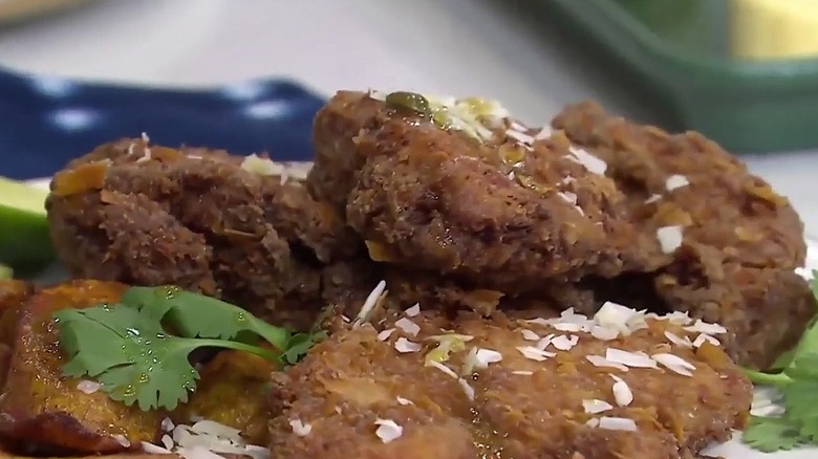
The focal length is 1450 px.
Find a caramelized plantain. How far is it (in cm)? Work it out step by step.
Position in the image: (232, 395)
Endpoints: (172, 419), (276, 368)
Span in the image = sqrt((276 - 172)^2 + (419 - 368)^2) = 116 px
Actual span: about 2.9 cm
Depth = focal length * actual span / span in the image = 1450 * 2.9 / 116 = 36.2 cm
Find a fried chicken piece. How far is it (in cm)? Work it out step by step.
Position in the image: (468, 195)
Endpoints: (317, 151), (657, 248)
Span in the image = sqrt((657 - 317)^2 + (248 - 151)^2) = 354 px
Actual span: about 8.9 cm
Depth = focal length * actual span / span in the image = 1450 * 8.9 / 354 = 36.5 cm
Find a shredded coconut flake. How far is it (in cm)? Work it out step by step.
Position in the image: (629, 358)
Endpoints: (605, 353), (655, 364)
Span in the image = sqrt((655 - 605)^2 + (364 - 353)^2) = 51 px
Actual span: about 1.2 cm
Depth = focal length * actual span / span in the image = 1450 * 1.2 / 51 = 34.1 cm
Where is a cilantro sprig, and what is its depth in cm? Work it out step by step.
Position in the image: (164, 343)
Endpoints: (61, 347), (319, 334)
Span in the image = sqrt((319 - 61)^2 + (347 - 334)^2) = 258 px
Actual span: about 6.4 cm
Depth = focal length * actual span / span in the image = 1450 * 6.4 / 258 = 36.0 cm
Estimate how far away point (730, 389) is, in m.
0.35
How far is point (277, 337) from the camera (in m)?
0.38
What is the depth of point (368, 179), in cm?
36.4
